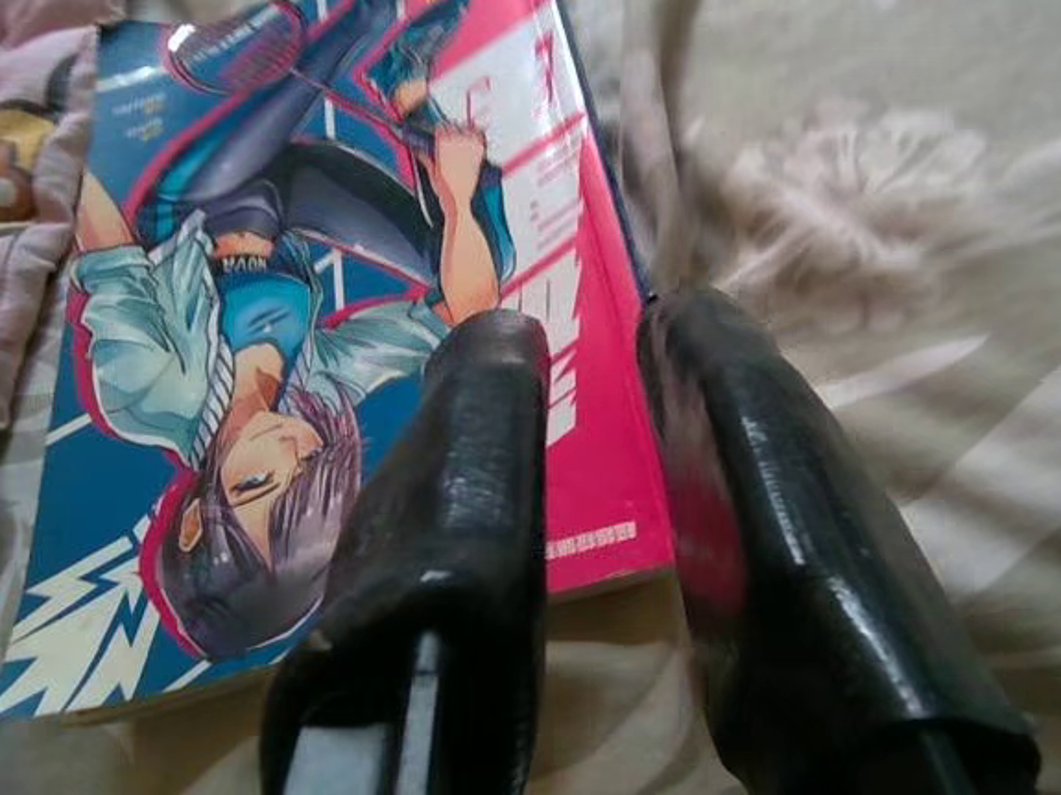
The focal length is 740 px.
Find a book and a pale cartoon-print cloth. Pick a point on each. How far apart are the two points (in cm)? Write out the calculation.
Book: at (351, 166), depth ≈ 19.5 cm
Pale cartoon-print cloth: at (895, 126), depth ≈ 16.1 cm
Offset across the image ≈ 13.1 cm
Depth offset = 19.5 − 16.1 = 3.4 cm
Straight-line distance = √(offset across the image² + depth offset²) = √(13.1² + 3.4²) = 13.5 cm
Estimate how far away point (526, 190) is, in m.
0.175
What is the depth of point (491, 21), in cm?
20.5
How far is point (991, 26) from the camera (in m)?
0.165
